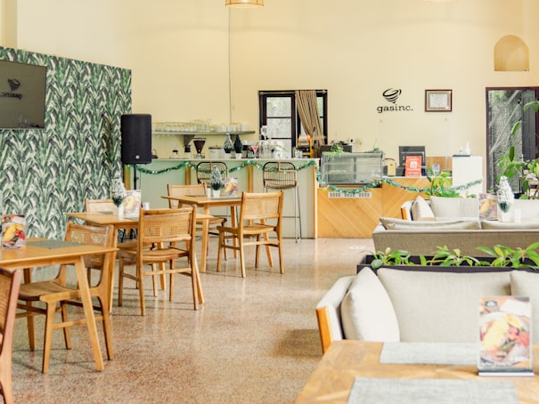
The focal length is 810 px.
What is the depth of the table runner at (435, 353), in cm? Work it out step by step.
Edges: (380, 352), (478, 354)
Actual size ≈ 35.4 cm
Size in the image = √((478 - 380)² + (354 - 352)²) = 98 px
Depth = focal length × actual size / size in the image = 810 × 35.4 / 98 = 292.6 cm
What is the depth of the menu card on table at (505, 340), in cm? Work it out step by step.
Edges: (505, 295), (505, 376)
Actual size ≈ 26.9 cm
Size in the image = 376 - 295 = 81 px
Depth = focal length × actual size / size in the image = 810 × 26.9 / 81 = 269.0 cm
